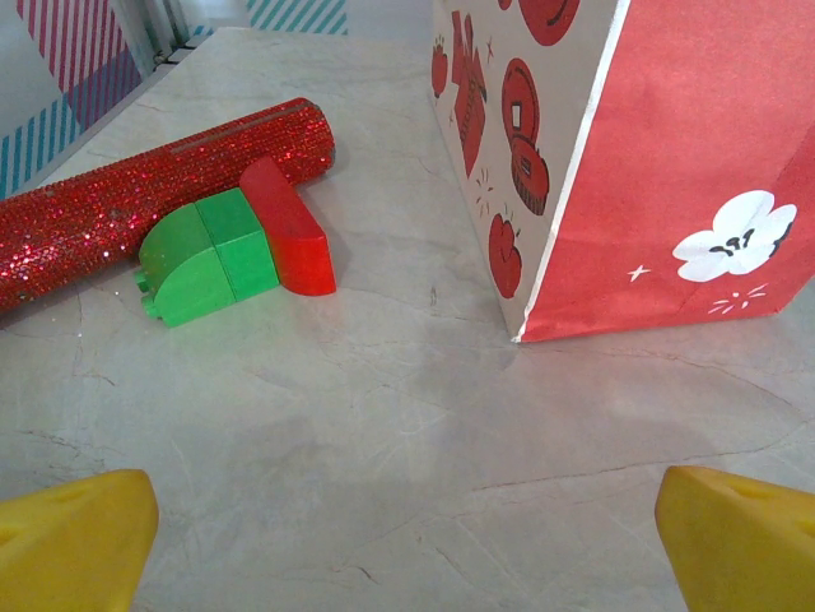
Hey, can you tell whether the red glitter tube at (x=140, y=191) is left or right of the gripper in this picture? left
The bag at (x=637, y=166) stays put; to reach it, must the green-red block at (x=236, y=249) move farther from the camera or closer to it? closer
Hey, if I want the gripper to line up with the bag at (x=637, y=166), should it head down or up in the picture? up
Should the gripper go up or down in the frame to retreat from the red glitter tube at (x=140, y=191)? down
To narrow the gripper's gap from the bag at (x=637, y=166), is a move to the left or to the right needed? right
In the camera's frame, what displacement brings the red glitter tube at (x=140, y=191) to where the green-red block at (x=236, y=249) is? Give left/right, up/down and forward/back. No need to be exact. right 4 centimeters / down 3 centimeters / back 1 centimeter
